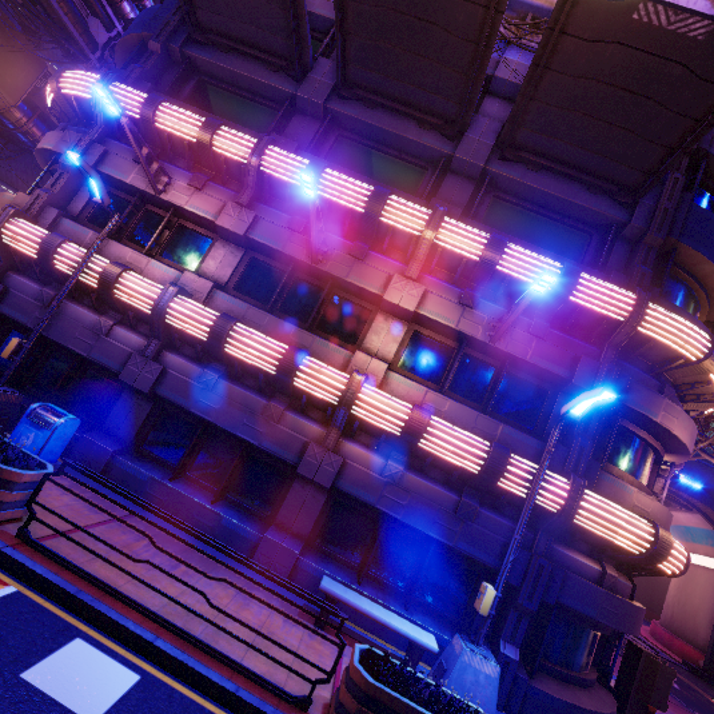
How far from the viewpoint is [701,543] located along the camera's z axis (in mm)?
37909

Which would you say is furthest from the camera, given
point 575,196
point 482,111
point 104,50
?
point 104,50

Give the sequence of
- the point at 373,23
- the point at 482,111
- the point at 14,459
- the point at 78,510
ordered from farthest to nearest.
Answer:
1. the point at 482,111
2. the point at 373,23
3. the point at 78,510
4. the point at 14,459

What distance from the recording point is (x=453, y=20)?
30.6 feet

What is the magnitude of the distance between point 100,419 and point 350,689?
899 centimetres

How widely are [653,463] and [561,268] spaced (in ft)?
22.2

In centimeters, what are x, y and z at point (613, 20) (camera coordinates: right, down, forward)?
(490, -644, 794)

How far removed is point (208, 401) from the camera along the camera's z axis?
1051 centimetres

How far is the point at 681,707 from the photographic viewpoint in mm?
17318

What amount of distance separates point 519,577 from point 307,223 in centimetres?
992

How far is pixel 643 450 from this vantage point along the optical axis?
1124cm

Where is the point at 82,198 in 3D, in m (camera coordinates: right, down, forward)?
(-8.04, -4.66, 12.31)

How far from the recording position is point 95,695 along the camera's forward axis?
4.70 meters

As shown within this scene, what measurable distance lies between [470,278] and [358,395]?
4.32m

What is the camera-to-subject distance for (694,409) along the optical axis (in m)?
12.5

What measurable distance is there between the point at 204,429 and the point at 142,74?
35.3ft

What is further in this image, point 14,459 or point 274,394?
point 274,394

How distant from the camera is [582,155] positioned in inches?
431

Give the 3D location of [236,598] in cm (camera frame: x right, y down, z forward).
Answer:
(-218, 437, 792)

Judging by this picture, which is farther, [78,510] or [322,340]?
[322,340]

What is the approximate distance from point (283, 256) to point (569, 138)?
26.2 ft

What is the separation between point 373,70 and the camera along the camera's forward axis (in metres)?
11.5

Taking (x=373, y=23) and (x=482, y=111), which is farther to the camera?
(x=482, y=111)
